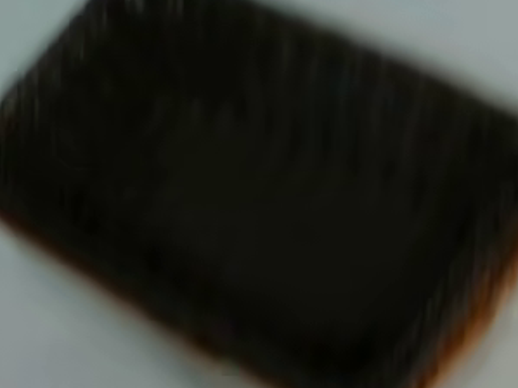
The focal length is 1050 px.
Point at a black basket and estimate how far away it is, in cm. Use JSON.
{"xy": [310, 206], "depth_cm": 68.0}
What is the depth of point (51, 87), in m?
0.682
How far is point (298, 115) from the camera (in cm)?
68.0
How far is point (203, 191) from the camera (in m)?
0.702
